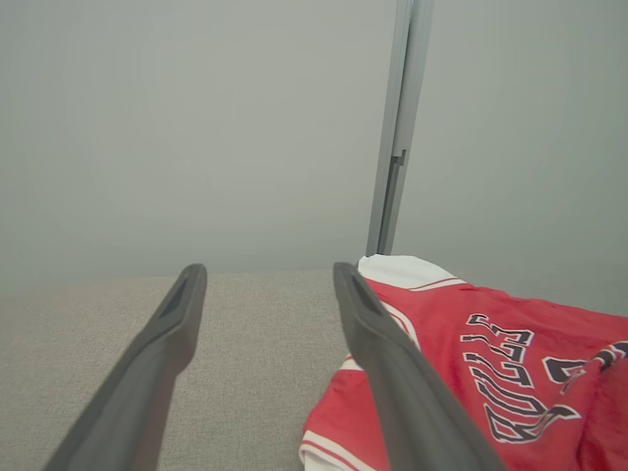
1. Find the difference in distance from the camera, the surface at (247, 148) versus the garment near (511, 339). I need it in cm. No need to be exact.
31
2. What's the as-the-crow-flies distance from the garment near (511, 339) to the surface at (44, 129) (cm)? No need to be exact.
77
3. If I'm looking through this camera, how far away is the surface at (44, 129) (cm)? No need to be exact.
53
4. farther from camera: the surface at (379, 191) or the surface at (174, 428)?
surface at (379, 191)
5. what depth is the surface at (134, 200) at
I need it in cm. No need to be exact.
62
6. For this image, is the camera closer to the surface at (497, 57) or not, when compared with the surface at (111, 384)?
No
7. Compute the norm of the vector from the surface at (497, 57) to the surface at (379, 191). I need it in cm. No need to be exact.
36
